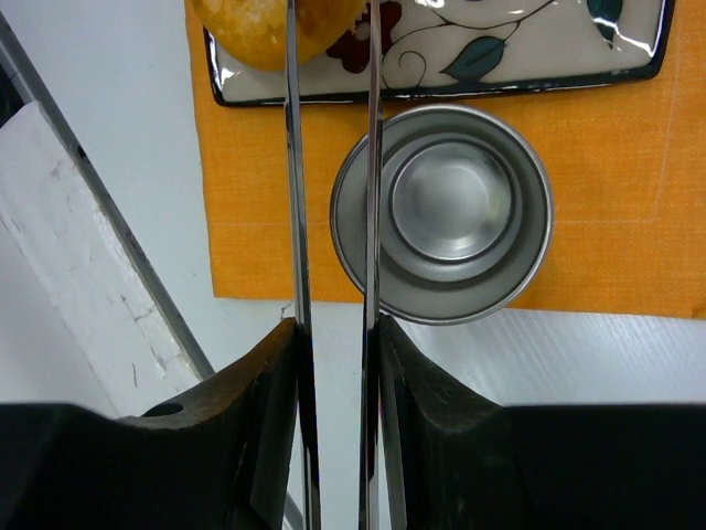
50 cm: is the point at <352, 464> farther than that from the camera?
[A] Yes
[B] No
[B]
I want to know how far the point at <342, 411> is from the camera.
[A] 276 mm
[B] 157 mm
[A]
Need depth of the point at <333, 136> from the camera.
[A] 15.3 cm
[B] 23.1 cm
[B]
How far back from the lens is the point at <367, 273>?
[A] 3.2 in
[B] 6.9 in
[B]
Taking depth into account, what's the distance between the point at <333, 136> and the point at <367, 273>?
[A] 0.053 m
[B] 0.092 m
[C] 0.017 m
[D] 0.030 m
[B]
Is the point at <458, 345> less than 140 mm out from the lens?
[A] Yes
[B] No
[B]
